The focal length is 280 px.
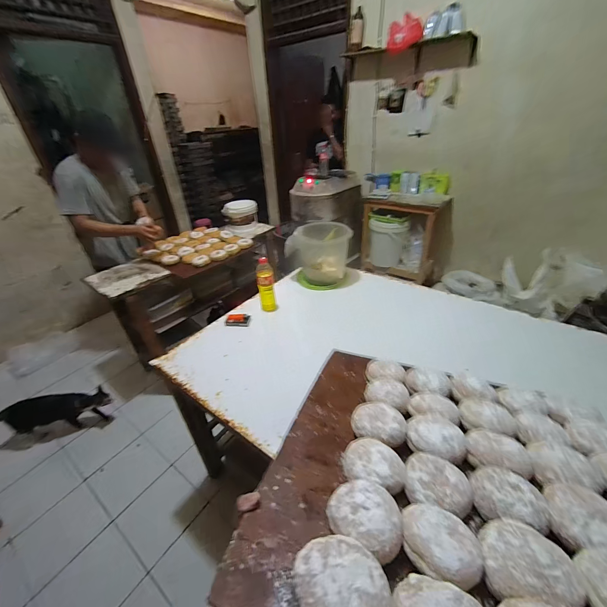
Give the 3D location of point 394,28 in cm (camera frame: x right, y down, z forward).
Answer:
(55.6, -167.7, 172.7)

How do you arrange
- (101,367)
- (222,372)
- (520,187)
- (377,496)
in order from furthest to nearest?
(101,367), (520,187), (222,372), (377,496)

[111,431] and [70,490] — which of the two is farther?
[111,431]

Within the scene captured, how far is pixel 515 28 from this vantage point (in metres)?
1.455

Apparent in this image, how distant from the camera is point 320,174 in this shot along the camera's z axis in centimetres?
223.3

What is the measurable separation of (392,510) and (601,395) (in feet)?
4.202

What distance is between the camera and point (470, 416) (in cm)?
52.7

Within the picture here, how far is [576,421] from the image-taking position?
20.15 inches

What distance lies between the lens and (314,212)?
6.916 feet

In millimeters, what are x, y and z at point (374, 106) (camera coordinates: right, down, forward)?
(528, -1464, 2104)

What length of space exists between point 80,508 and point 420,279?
2.419 meters

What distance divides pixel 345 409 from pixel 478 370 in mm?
942

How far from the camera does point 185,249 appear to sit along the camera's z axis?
1.723 metres

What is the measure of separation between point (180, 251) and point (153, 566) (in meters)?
1.489

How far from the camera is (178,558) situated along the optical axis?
109.0cm

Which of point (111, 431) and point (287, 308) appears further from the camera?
point (111, 431)

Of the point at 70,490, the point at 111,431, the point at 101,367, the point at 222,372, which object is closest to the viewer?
the point at 222,372

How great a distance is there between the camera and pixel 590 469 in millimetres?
425

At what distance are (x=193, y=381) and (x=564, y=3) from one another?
2292mm

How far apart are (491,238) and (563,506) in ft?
7.194

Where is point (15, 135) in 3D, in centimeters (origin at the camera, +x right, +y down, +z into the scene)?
(-191.2, -111.1, 187.7)

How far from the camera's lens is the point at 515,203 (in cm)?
189.7

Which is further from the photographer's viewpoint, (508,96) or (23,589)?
(508,96)
